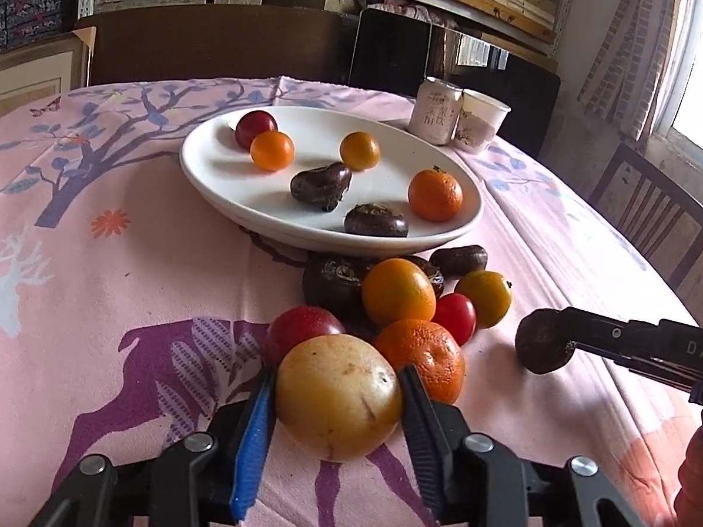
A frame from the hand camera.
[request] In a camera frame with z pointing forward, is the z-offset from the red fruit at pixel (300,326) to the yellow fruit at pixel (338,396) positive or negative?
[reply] negative
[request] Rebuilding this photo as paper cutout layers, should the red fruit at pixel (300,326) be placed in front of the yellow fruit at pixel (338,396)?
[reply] no
